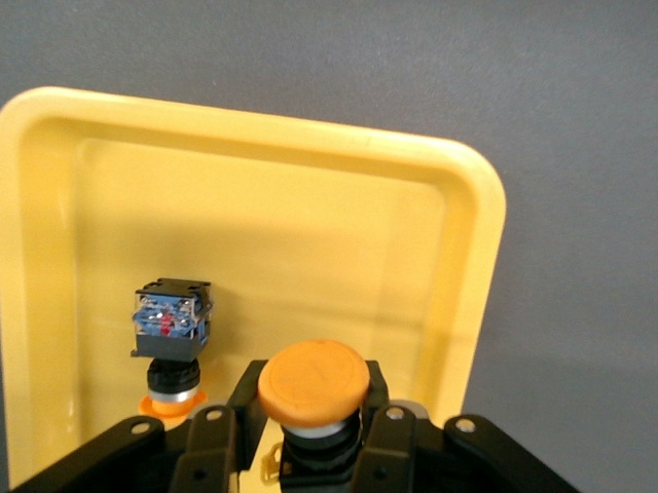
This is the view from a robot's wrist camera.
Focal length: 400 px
deeper of the orange-yellow cap near 315,381 and the spot at pixel 534,191: the spot at pixel 534,191
the spot at pixel 518,361 depth (from camera): 254 mm
lens-to-spot at pixel 140,106 distance: 198 mm
depth to the spot at pixel 595,114: 221 mm
